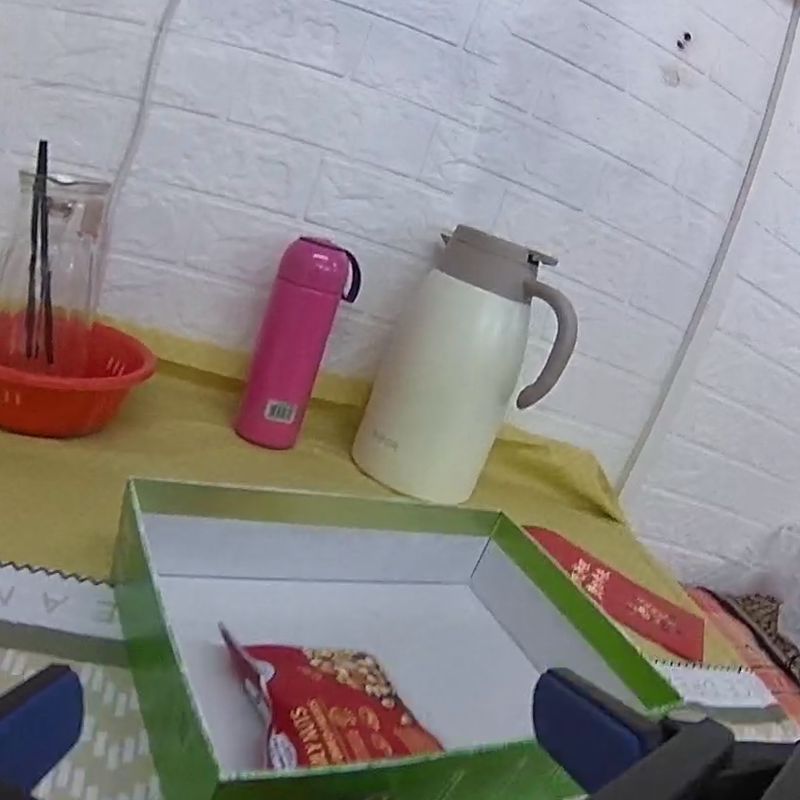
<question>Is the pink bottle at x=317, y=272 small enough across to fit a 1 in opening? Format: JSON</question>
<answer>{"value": false}</answer>
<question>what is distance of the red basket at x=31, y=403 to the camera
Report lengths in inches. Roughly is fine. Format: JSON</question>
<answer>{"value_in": 20}</answer>
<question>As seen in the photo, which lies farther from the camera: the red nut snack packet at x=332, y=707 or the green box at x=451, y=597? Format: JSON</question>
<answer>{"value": "green box"}</answer>
